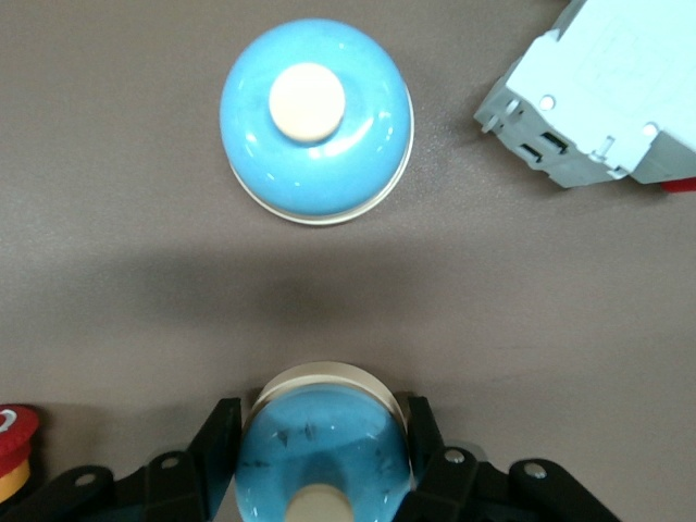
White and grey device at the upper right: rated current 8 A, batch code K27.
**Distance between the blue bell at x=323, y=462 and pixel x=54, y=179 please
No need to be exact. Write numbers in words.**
fourteen centimetres

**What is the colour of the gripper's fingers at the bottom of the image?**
Black

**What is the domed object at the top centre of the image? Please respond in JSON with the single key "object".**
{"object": "blue call bell"}

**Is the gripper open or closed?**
The gripper is open, with its two fingers spread apart.

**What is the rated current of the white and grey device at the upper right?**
8 A

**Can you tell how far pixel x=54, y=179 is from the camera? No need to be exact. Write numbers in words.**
fifteen centimetres

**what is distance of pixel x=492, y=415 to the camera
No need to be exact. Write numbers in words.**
sixteen centimetres

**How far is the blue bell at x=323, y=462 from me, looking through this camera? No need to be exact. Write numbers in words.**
thirteen centimetres

